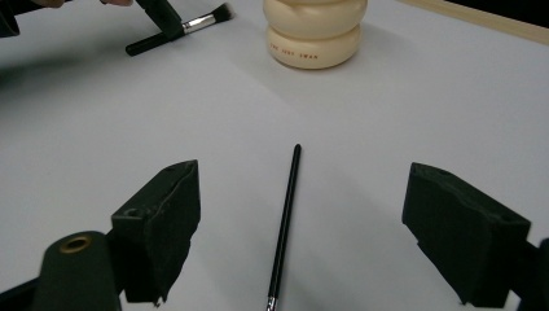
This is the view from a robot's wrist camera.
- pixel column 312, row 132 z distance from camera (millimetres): 233
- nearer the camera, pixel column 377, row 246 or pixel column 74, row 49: pixel column 377, row 246
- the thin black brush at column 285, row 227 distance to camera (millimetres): 178
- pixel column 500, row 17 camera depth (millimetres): 377
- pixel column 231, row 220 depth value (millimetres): 187
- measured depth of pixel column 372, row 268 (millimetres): 160
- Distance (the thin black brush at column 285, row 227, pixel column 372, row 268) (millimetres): 55
